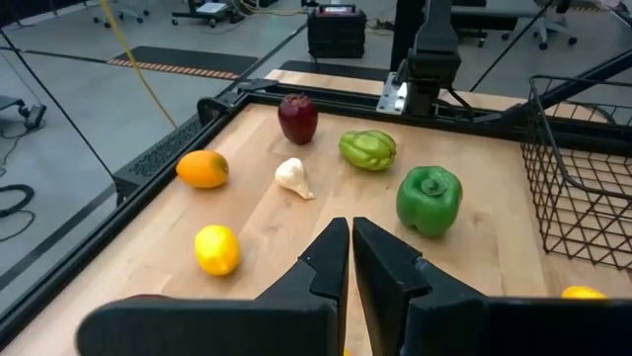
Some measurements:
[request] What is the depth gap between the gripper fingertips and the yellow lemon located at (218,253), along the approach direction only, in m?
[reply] Approximately 0.215 m.
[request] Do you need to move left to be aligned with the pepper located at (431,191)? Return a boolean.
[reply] False
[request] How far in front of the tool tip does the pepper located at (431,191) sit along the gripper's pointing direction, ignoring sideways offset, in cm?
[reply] Approximately 26.1 cm.
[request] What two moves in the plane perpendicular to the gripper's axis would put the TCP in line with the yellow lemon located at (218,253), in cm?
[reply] 12.4 cm left; 14.5 cm down.
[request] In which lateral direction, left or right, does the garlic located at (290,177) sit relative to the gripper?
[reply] Left.
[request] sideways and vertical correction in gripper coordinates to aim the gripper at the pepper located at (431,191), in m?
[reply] 0.124 m right; 0.087 m down.
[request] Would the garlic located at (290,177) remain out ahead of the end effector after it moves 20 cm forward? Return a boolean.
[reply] True
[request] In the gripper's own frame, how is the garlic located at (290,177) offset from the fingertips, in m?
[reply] 0.053 m left; 0.100 m down; 0.350 m forward.
